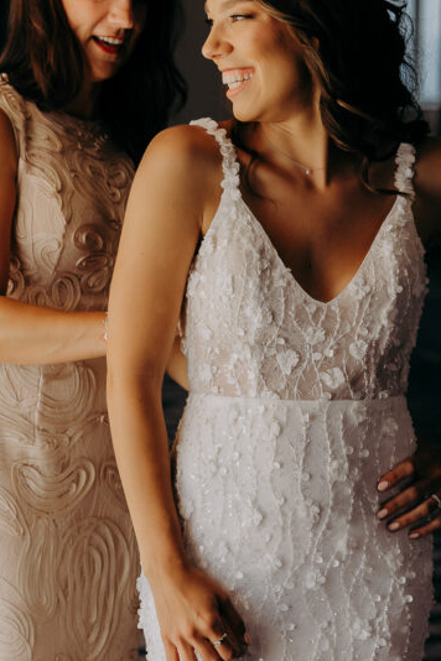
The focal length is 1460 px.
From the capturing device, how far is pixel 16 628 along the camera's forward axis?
2077 millimetres

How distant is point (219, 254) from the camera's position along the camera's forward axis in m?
1.70

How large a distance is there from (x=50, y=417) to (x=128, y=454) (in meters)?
0.41

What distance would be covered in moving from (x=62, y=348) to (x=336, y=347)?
40 cm

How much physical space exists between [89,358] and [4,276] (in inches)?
6.4

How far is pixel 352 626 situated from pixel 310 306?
1.30 ft

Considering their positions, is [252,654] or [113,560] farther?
[113,560]

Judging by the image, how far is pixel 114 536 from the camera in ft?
7.09

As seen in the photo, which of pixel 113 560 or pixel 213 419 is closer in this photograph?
pixel 213 419

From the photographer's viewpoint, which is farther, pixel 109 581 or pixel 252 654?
pixel 109 581

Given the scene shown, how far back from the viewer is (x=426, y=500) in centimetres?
181

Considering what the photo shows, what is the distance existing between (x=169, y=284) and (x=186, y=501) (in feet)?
0.89

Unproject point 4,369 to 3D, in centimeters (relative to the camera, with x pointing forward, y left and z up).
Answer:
(208, 31, -6)

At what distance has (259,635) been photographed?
175 cm

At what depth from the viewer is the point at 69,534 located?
2111 millimetres

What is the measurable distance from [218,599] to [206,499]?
121 mm

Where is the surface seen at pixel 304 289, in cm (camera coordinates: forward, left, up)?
(175, -10, 5)

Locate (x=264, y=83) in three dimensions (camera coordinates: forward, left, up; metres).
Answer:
(1.70, -0.05, 0.28)

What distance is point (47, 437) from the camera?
2092 mm

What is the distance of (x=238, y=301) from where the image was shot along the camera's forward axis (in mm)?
1701

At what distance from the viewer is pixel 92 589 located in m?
2.13
